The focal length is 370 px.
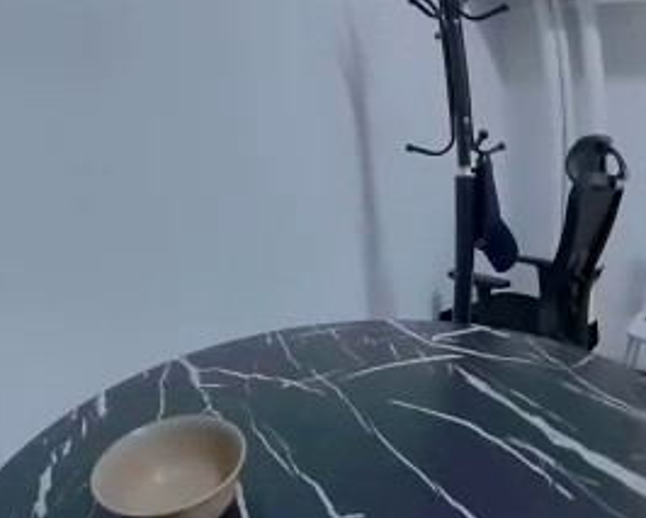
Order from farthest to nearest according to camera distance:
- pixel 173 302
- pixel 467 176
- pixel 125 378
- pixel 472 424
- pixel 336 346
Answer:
1. pixel 467 176
2. pixel 173 302
3. pixel 125 378
4. pixel 336 346
5. pixel 472 424

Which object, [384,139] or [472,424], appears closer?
[472,424]

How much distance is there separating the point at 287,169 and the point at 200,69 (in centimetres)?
31.8

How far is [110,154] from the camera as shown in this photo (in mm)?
673

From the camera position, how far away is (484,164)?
0.926 meters

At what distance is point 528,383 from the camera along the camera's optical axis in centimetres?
39.7

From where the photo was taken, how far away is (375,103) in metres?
1.219

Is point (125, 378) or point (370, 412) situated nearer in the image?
point (370, 412)

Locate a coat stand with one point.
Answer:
[452, 59]

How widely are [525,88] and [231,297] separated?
1840mm

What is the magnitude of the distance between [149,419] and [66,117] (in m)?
0.598

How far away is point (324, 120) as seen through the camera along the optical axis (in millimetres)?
1067

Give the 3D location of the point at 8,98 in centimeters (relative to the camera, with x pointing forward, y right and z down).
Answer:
(53.9, -53.9, -33.6)

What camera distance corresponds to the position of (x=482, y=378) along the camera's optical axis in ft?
1.371

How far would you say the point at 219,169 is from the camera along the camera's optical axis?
33.25 inches

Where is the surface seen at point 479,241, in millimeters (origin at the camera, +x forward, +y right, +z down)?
(948, 399, -56)

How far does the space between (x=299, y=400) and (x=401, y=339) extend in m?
0.233

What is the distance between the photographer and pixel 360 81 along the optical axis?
1173 mm
